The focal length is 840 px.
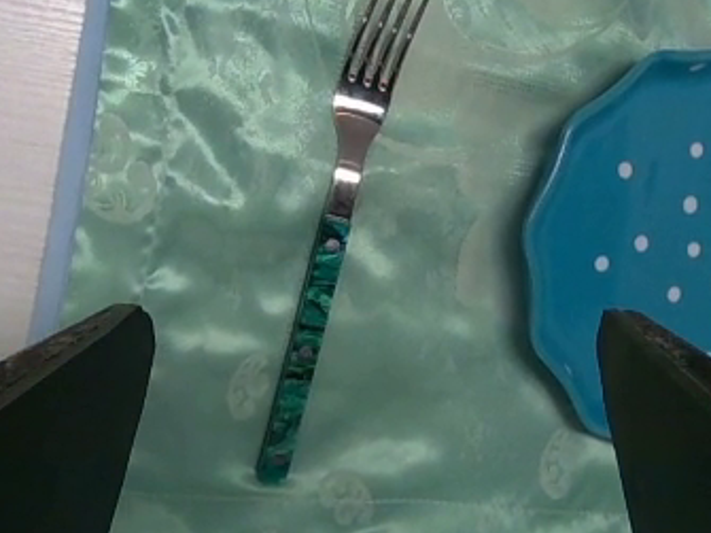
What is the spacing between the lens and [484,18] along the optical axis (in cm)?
35.9

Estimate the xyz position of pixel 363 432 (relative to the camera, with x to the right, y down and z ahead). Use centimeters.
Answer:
(0.4, 7.2, 37.0)

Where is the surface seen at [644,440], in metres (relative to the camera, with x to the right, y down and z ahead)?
(0.044, 0.026, 0.125)

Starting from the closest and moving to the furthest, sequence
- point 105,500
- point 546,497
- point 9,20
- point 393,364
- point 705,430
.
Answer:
point 705,430 → point 105,500 → point 9,20 → point 393,364 → point 546,497

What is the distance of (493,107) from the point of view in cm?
36.7

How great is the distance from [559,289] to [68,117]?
22.0 cm

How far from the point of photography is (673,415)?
0.364ft

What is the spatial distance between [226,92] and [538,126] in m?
0.141

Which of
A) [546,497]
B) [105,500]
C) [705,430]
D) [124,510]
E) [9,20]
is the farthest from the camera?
[546,497]

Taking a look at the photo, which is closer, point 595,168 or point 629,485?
point 629,485

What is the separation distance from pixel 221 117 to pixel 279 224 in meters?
0.048

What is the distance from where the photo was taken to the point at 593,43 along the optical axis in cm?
37.7

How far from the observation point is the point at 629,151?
382 millimetres

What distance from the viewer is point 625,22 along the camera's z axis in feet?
1.247

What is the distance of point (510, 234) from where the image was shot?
0.376m

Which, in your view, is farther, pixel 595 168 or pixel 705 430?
pixel 595 168

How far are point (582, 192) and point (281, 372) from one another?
158mm

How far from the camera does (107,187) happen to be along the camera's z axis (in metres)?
0.324

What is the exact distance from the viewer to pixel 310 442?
36.3 cm

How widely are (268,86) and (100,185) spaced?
0.076 metres

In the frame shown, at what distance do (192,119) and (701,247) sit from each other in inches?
9.85

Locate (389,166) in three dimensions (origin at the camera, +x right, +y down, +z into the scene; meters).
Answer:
(0.015, -0.043, 0.356)

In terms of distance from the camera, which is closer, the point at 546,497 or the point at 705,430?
the point at 705,430
